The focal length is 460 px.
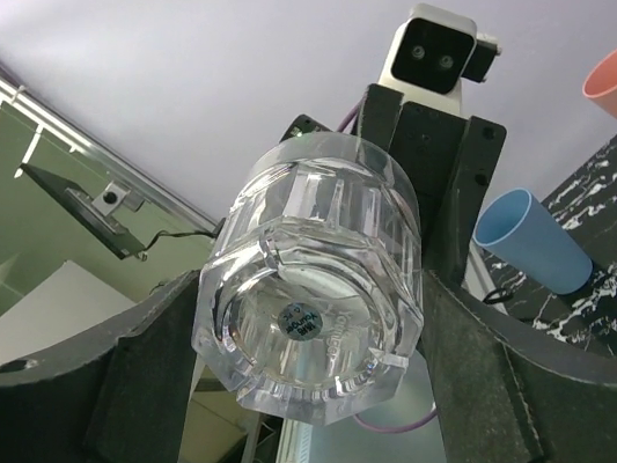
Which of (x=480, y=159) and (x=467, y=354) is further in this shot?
(x=480, y=159)

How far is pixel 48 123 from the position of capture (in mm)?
803

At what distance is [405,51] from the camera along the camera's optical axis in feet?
0.875

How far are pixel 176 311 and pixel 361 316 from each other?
0.165 feet

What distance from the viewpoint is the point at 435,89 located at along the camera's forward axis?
0.908 ft

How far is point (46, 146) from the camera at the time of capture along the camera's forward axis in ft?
8.305

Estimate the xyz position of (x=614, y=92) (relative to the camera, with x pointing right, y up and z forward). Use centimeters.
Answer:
(35.4, 16.2, 51.1)

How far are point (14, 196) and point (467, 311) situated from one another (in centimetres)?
317.2

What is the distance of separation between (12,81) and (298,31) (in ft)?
1.679

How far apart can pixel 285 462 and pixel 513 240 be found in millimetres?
652

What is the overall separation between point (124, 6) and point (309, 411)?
779mm

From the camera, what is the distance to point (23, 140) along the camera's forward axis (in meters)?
2.534

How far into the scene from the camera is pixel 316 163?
156 millimetres

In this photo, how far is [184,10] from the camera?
0.716 m

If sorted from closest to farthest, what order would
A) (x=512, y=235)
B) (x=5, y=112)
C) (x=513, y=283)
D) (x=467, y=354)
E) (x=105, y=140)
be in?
(x=467, y=354) < (x=512, y=235) < (x=513, y=283) < (x=105, y=140) < (x=5, y=112)

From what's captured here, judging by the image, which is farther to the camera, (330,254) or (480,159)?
(480,159)

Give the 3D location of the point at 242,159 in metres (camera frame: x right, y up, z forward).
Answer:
(-0.119, 0.131, 0.820)

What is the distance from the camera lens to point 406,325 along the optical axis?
0.418 ft

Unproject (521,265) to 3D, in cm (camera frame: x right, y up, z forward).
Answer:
(26.0, -4.2, 54.8)

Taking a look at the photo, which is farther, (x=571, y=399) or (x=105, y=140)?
(x=105, y=140)

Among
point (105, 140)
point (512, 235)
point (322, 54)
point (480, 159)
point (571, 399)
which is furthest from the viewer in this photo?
point (105, 140)

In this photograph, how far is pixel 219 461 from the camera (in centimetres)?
331.8

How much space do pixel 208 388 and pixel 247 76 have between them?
272.1 centimetres
